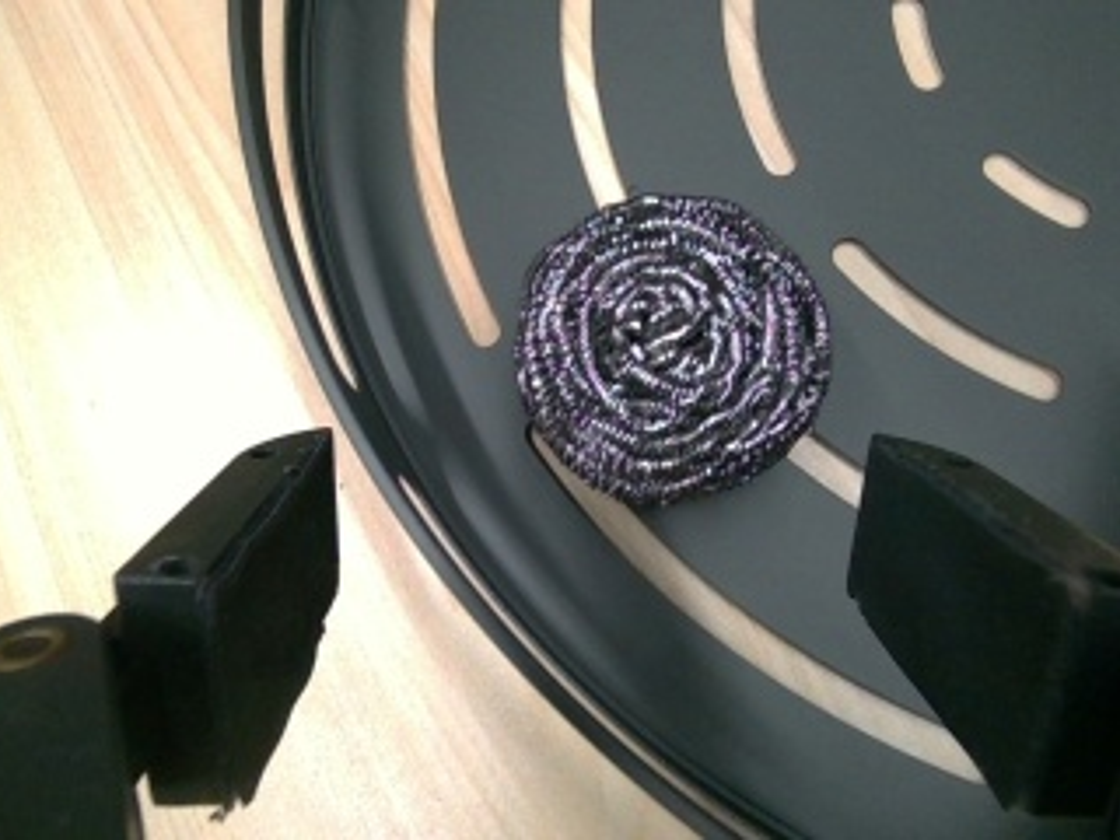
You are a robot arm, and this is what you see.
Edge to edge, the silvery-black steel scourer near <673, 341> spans 6 cm.
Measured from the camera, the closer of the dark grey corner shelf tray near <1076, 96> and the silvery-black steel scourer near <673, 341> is the silvery-black steel scourer.
